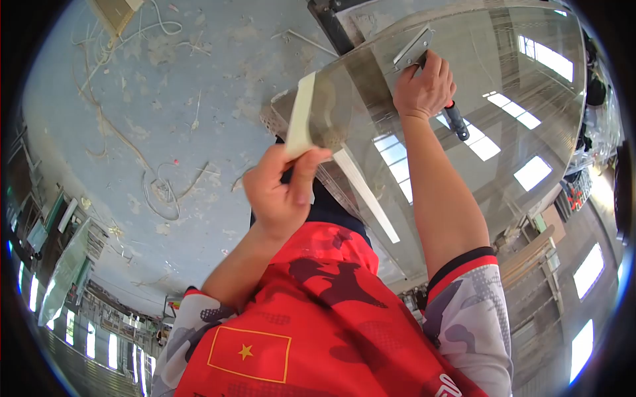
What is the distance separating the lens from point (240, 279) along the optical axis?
0.258m

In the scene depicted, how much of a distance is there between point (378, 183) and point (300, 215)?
1480mm

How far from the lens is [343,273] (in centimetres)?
28.6

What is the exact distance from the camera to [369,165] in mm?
1465

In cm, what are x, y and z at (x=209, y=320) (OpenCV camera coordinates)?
(-16.2, 18.7, 22.3)

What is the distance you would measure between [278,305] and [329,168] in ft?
0.937

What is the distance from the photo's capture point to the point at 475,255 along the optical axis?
0.174m

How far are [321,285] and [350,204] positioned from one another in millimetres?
290

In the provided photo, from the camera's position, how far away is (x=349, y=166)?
1.370 feet

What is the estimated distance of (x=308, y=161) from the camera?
0.644ft

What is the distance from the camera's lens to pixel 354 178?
444 millimetres

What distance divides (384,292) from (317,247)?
22.0 centimetres

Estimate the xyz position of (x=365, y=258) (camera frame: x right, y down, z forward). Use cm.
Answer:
(11.3, 16.5, 48.7)

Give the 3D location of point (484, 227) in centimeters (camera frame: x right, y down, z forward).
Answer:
(19.8, 4.2, 18.4)

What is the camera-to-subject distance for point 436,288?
6.65 inches

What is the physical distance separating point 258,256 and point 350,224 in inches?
13.17

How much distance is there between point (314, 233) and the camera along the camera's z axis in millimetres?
459
